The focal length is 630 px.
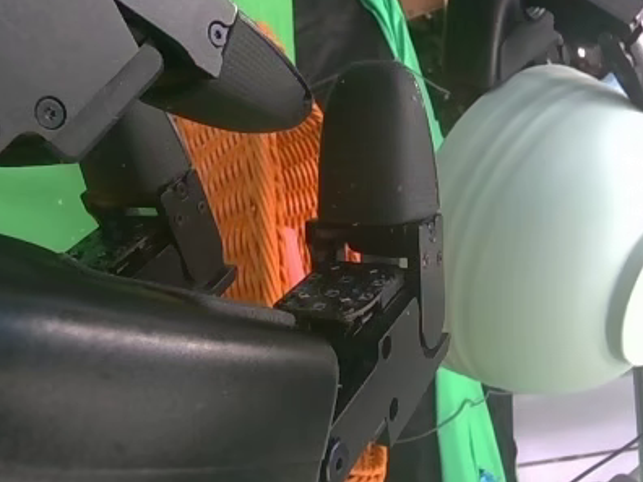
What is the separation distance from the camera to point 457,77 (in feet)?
1.107

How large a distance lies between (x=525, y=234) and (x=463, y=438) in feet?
2.310

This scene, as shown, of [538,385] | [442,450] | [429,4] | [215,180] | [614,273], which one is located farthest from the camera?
[429,4]

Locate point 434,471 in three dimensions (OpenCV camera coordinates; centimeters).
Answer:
(15.4, 31.2, 87.2)

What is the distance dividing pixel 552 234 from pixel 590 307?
0.040 meters

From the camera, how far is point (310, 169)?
0.543 m

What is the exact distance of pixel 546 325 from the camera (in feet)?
0.986

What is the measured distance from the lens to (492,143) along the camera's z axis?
0.998ft

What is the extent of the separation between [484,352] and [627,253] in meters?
0.085

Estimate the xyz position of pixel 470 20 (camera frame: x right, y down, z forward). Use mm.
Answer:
(78, -115, 320)

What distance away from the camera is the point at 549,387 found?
32.6 centimetres

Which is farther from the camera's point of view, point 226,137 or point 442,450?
point 442,450

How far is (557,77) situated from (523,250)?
105 millimetres

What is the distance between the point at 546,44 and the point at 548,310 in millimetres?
148

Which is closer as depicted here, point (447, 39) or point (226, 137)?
point (447, 39)

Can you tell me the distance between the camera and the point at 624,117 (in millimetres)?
309

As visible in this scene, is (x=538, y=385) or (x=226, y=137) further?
(x=226, y=137)

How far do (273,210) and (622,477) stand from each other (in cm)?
143.8

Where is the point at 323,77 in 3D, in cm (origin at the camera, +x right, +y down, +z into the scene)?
(0.5, -32.5, 123.5)

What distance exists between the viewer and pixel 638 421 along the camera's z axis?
4.534ft

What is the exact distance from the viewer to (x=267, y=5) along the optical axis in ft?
2.439

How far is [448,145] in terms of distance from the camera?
32.5 centimetres

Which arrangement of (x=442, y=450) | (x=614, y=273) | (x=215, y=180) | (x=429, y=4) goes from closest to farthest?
(x=614, y=273)
(x=215, y=180)
(x=442, y=450)
(x=429, y=4)
